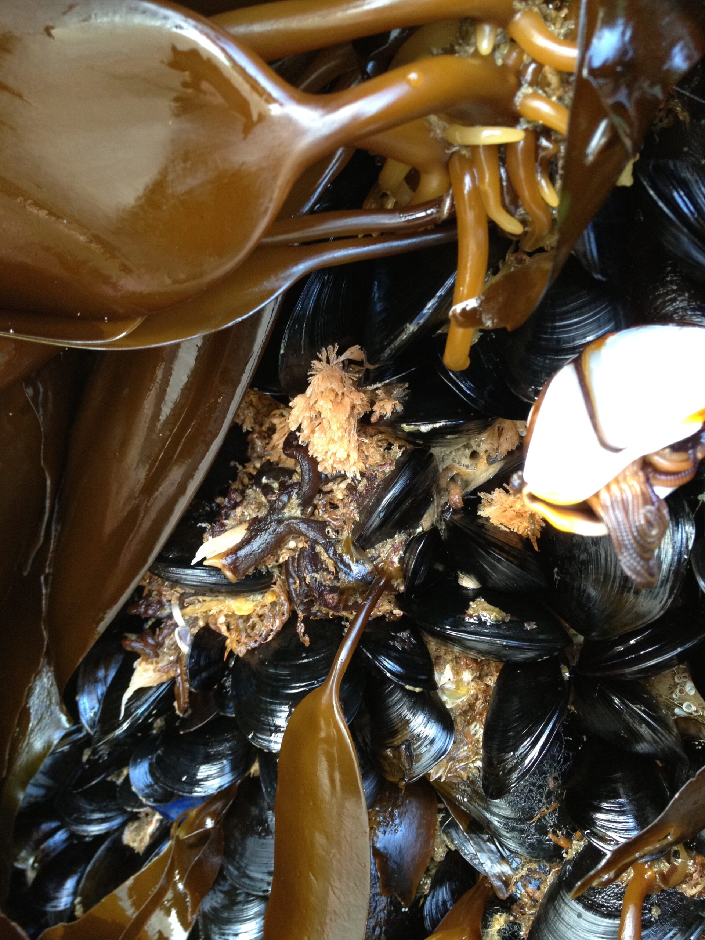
| the white shell fragment at <221, 542> overall length | 1.6 cm. |
| depth reading for the black mussel shell at <486, 622> | 14.9 cm. |
